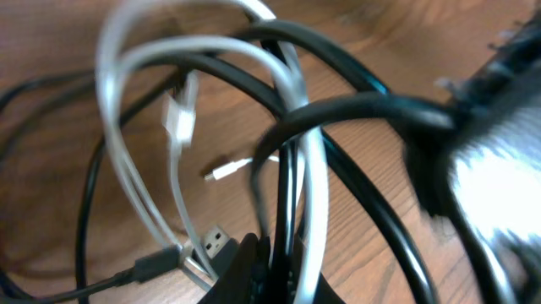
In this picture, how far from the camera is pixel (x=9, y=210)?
~151 millimeters
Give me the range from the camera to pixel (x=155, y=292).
~171 millimeters
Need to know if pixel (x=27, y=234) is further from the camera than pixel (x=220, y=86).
no
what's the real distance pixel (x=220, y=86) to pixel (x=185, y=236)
~119 millimeters
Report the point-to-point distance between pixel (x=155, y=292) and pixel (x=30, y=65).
~164 millimeters
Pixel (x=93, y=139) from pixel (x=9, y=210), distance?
~57 millimeters
